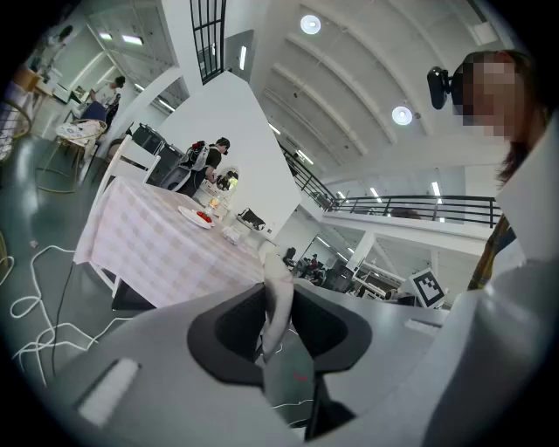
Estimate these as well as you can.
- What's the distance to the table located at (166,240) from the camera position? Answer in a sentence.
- The table located at (166,240) sits about 0.33 m away.
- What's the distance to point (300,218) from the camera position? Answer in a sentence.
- Point (300,218) sits about 6.04 m away.
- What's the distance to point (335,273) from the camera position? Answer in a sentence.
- Point (335,273) sits about 2.26 m away.
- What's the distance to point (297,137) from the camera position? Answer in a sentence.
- Point (297,137) sits about 5.80 m away.
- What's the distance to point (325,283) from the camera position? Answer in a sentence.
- Point (325,283) sits about 2.30 m away.
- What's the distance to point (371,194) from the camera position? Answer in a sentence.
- Point (371,194) sits about 4.81 m away.
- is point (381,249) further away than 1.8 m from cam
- yes
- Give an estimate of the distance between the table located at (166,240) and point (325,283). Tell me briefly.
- Around 2.58 m.
